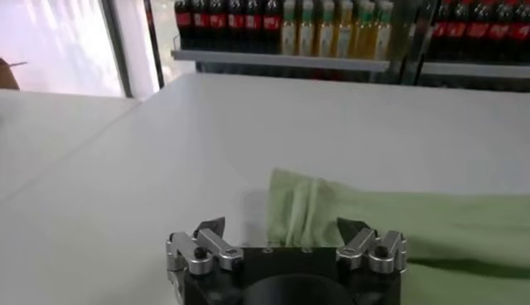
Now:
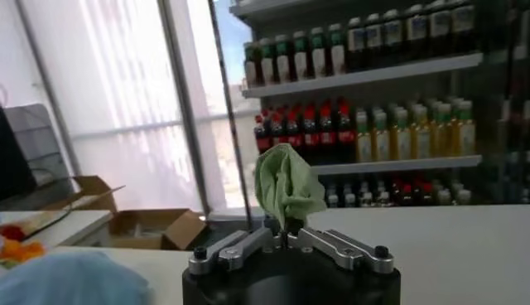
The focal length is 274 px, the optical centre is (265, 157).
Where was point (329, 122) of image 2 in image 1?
[255, 4]
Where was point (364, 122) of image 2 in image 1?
[292, 9]
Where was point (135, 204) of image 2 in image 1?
[41, 84]
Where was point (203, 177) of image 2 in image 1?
[125, 63]
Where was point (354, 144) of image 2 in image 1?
[278, 33]
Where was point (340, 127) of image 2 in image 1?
[267, 11]
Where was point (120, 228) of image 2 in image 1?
hidden
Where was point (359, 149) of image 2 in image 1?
[283, 39]
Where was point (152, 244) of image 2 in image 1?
hidden
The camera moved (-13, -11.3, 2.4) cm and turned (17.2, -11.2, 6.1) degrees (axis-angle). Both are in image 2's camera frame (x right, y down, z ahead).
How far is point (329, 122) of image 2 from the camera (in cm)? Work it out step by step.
In image 1: (255, 4)
Lens distortion: small
With the camera's turn undone = (255, 4) rotated by (-17.2, 11.2, -6.1) degrees = (297, 97)
Shift in x = 297 - 329 = -32 px
Pixels from centre = 297 - 265 = 32 px
Depth = (focal length × move right - pixels from centre × move ahead) / shift = (274 × (-13) - 32 × 2.4) / (-32) = (-3562 - 76.8) / (-32) = -3638.8 / (-32) = 113.7 cm
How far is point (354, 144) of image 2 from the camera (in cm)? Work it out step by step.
In image 1: (278, 33)
Lens distortion: small
With the camera's turn undone = (278, 33) rotated by (-17.2, 11.2, -6.1) degrees = (321, 118)
Shift in x = 321 - 354 = -33 px
Pixels from centre = 321 - 265 = 56 px
Depth = (focal length × move right - pixels from centre × move ahead) / shift = (274 × (-13) - 56 × 2.4) / (-33) = (-3562 - 134.4) / (-33) = -3696.4 / (-33) = 112.0 cm
